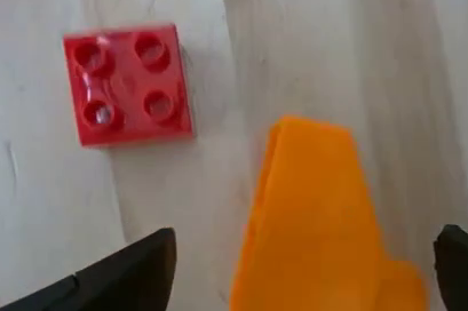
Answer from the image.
To tow the orange block at (317, 242) closer to the centre of the photo, which side of it should the rope be tied to, right or left?
Left.
To make space for a caption beside the red block at (128, 86), away from the orange block at (317, 242), should the image be padded on the right or left edge?
Left.
A graduated filter darkens the photo progressively toward its bottom edge. Which of the orange block at (317, 242) or the red block at (128, 86) gets darkened more?
The orange block.
